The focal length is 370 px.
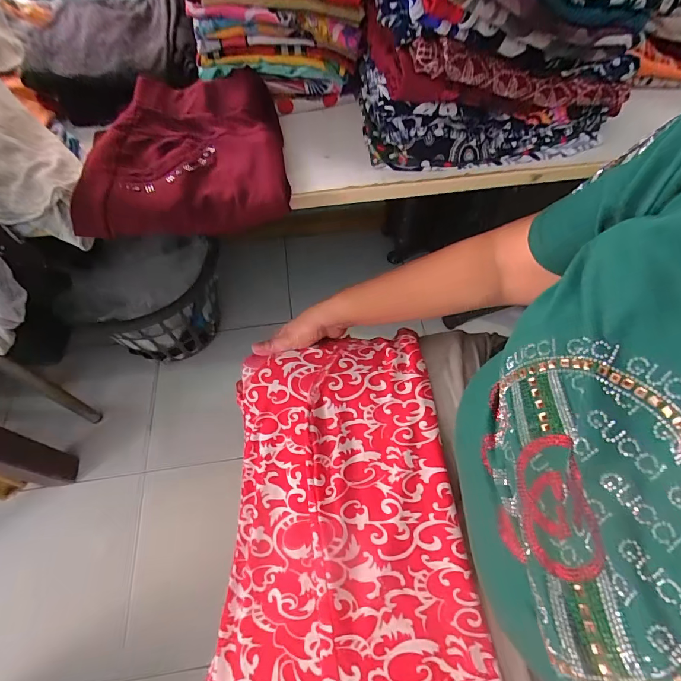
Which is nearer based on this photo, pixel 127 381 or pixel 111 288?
pixel 111 288

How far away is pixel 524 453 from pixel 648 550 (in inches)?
2.98

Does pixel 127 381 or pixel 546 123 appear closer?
pixel 546 123

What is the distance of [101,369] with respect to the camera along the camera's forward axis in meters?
1.028

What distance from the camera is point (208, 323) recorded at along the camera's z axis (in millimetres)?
1058

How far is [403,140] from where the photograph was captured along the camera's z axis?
1.364 ft

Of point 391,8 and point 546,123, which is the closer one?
point 391,8

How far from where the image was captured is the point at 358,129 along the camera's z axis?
20.77 inches

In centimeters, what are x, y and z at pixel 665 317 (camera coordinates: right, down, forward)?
(17.0, -1.2, 19.5)

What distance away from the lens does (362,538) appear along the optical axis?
1.269 feet

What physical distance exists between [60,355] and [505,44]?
1.176 meters

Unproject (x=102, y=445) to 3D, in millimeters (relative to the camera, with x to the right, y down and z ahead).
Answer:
(-609, 270, 956)

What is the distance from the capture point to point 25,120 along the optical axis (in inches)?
17.16

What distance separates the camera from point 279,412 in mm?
473

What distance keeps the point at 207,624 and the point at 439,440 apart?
2.376 ft

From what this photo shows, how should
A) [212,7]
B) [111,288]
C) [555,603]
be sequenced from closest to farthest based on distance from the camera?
1. [555,603]
2. [212,7]
3. [111,288]

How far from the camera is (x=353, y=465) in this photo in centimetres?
42.4

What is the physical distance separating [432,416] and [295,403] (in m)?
0.167

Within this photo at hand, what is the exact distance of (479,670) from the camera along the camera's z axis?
0.306 metres

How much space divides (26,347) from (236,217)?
2.901ft

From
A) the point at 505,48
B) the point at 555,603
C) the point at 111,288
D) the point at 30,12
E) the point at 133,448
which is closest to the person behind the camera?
the point at 555,603

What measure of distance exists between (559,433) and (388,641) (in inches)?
9.85

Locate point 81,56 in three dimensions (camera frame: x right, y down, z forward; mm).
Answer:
(-330, -363, 475)
